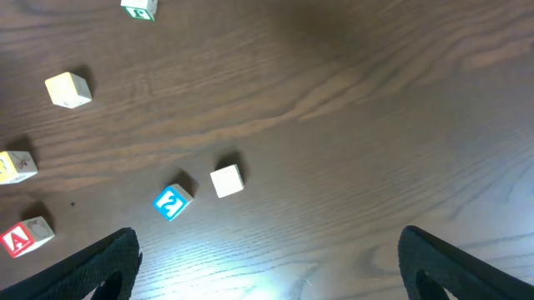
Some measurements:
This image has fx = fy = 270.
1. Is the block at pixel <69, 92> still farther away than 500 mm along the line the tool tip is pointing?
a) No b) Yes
a
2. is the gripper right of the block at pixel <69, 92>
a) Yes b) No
a
